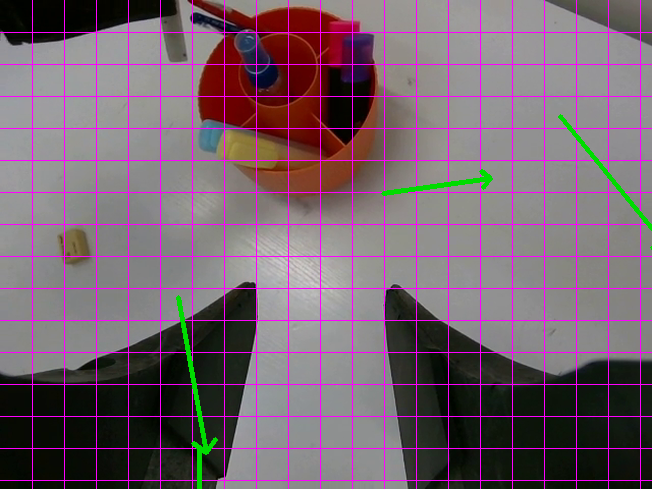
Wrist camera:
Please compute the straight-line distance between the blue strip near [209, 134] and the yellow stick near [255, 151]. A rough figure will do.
4 centimeters
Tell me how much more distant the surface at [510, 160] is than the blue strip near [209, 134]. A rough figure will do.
9 centimeters
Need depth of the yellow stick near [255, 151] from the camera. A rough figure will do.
30 centimeters
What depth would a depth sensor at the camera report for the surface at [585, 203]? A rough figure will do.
37 centimeters
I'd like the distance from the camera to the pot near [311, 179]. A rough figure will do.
33 centimeters
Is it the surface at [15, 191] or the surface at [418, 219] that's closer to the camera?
the surface at [418, 219]
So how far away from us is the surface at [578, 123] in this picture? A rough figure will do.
38 centimeters
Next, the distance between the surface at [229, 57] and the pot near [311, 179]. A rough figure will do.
13 centimeters
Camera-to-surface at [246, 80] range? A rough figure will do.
30 centimeters
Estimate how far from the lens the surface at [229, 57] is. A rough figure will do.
34 centimeters
